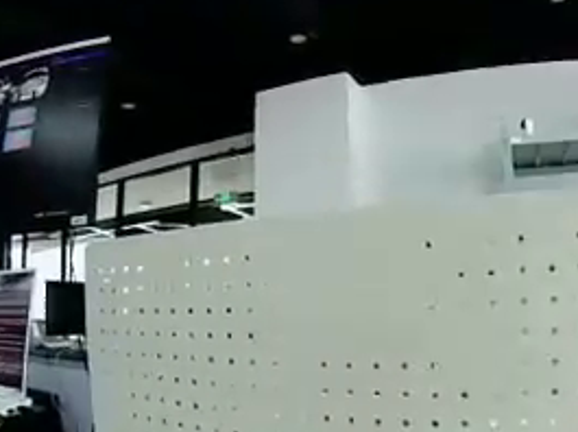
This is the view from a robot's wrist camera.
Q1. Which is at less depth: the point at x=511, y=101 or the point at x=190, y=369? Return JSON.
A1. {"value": "point at x=190, y=369"}

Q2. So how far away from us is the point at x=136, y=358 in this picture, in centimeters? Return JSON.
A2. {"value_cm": 51.5}

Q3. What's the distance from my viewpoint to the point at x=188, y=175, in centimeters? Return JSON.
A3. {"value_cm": 445.4}

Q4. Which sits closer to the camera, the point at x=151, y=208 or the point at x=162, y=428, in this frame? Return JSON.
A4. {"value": "point at x=162, y=428"}

